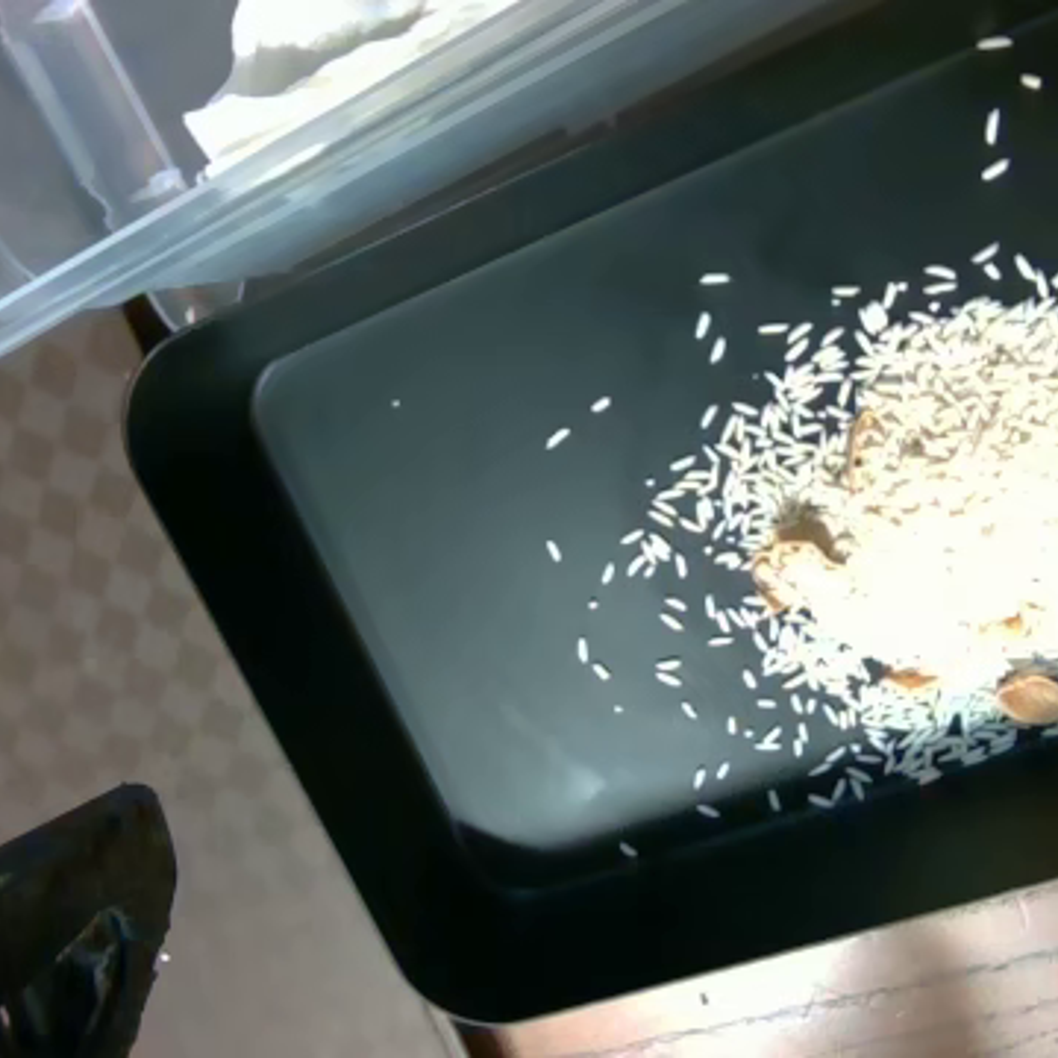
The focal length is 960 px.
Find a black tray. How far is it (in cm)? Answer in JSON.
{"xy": [360, 486], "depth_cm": 25.2}
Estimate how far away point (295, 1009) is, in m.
0.297
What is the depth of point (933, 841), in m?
0.240
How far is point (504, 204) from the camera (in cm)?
22.1
